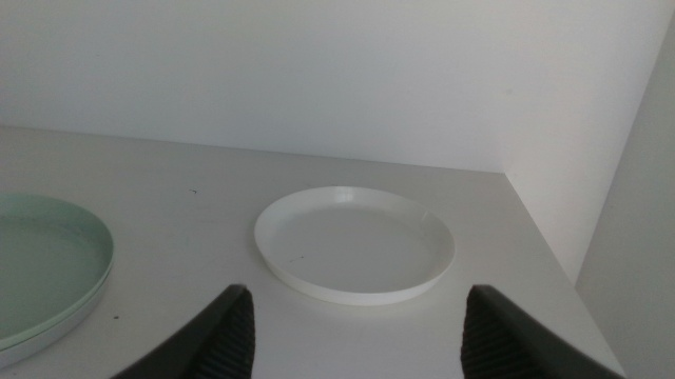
Operator: Relative to my gripper, is the mint green bowl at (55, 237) on the left or the right?
Robot: left
Operator: distance camera the mint green bowl
(in centimetres)
Robot: 43.1
